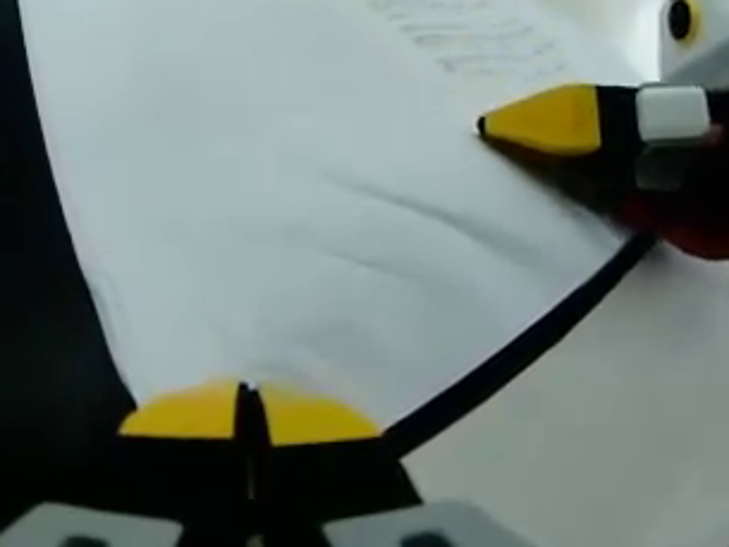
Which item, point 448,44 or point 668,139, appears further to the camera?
point 448,44

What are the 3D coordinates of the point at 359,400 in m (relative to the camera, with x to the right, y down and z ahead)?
(0.000, 0.035, 0.136)

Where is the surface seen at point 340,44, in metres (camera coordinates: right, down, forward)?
(-0.009, -0.119, 0.244)

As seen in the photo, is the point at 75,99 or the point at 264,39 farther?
the point at 264,39

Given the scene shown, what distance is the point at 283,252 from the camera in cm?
15.7

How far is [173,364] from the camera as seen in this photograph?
0.126 metres

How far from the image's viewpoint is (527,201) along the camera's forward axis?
20.3cm

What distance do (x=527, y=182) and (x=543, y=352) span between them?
0.077m

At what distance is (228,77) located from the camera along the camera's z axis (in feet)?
0.668

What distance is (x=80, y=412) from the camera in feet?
0.364

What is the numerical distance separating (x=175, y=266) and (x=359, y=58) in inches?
6.06

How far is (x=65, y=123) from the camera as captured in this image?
16.2cm

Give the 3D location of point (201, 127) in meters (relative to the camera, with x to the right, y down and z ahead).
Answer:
(-0.062, -0.056, 0.180)

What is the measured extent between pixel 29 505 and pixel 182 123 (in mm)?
148

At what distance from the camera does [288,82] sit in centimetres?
21.2

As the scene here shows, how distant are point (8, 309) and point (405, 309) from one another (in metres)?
0.118

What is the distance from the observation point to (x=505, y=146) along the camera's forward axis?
0.730ft

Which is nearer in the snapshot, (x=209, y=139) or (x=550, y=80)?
(x=209, y=139)

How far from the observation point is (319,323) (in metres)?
0.146

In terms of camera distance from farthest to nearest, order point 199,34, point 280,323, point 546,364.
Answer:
point 199,34
point 546,364
point 280,323

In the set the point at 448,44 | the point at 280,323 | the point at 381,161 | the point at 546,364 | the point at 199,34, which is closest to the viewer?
the point at 280,323

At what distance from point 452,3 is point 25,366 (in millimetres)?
343

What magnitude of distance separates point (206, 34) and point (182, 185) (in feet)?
0.356
